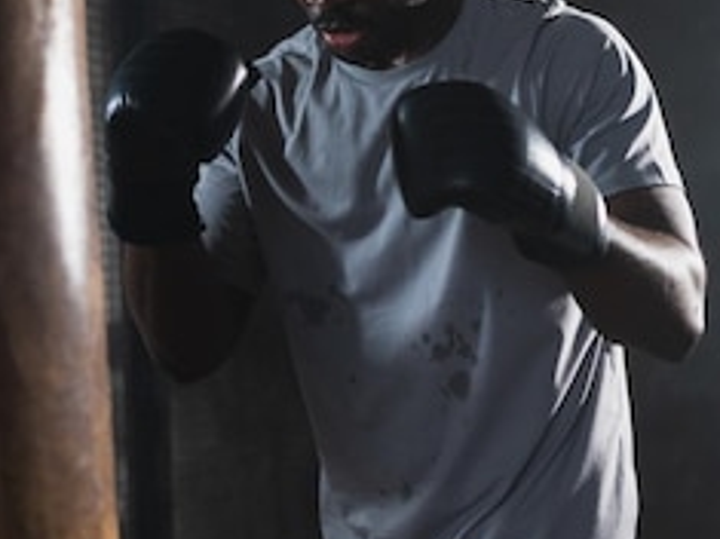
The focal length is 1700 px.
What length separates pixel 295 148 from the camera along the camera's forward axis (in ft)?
6.75

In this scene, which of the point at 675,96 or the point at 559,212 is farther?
the point at 675,96

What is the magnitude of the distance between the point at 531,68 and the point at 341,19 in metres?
0.23

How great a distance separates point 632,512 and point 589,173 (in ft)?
1.36

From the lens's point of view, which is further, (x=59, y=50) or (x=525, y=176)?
(x=525, y=176)

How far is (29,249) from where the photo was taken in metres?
0.92

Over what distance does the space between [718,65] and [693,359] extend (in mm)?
797

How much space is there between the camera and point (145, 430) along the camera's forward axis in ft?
12.0

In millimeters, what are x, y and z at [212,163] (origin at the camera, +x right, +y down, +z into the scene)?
(-183, -132, 2119)

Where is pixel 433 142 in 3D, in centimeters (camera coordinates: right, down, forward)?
(7, -12, 161)

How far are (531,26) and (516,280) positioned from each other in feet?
1.00

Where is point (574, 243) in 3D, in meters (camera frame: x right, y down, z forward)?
(0.21, -0.03, 1.69)

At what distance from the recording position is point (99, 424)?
0.97 m

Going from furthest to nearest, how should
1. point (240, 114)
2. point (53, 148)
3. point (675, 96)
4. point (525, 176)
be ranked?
point (675, 96) → point (240, 114) → point (525, 176) → point (53, 148)

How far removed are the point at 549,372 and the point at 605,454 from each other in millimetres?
120

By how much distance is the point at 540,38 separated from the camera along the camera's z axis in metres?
1.98

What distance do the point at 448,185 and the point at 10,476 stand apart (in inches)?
30.1

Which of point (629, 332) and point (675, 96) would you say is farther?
point (675, 96)

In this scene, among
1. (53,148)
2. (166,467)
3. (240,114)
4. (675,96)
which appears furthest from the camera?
(675,96)

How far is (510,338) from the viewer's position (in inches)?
75.2

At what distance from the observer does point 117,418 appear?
3615 millimetres

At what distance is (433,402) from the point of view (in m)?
1.94

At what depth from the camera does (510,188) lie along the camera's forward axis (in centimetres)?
159
